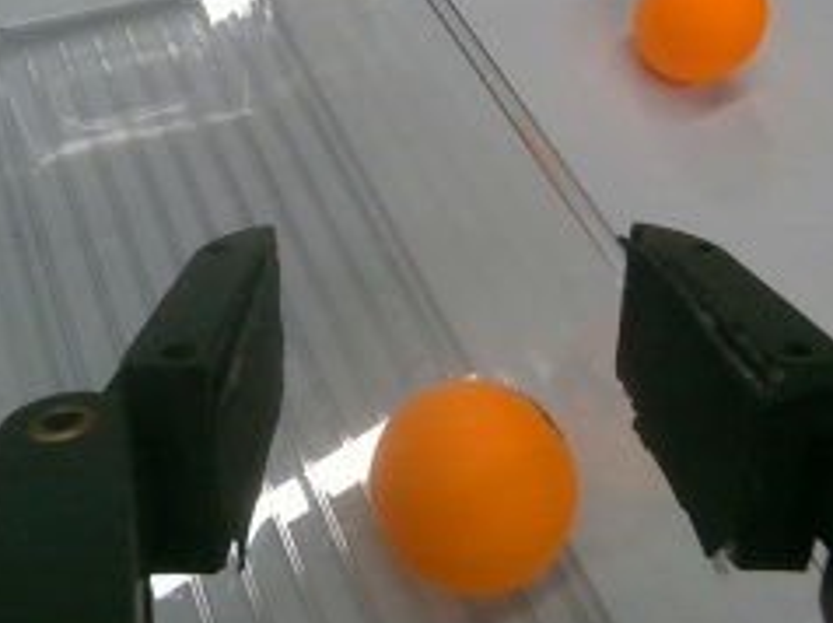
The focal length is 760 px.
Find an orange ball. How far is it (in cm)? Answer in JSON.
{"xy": [474, 484], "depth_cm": 14.0}
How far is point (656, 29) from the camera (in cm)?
23.5
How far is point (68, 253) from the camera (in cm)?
19.3
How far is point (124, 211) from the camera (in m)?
0.202
